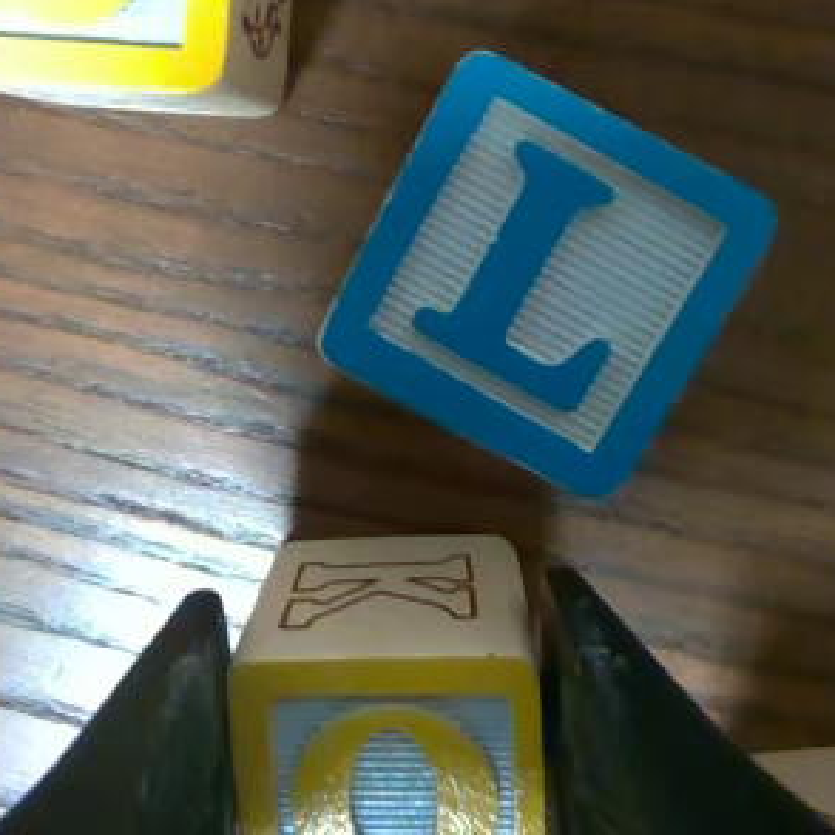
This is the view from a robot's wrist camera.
width of the blue block at [560, 254] = 2.9 cm
